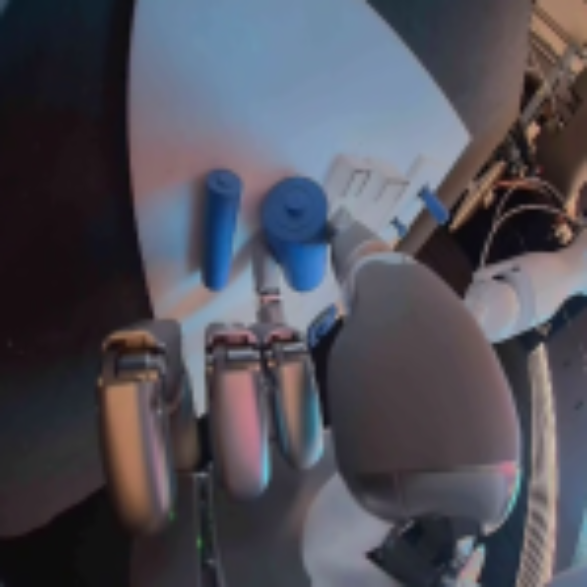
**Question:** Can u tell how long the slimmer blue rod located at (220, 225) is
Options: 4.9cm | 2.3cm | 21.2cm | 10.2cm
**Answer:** 4.9cm

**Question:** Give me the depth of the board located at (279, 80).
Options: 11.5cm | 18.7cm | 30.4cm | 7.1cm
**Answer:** 7.1cm

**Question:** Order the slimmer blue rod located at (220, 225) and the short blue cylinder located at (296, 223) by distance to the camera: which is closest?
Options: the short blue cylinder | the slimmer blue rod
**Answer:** the slimmer blue rod

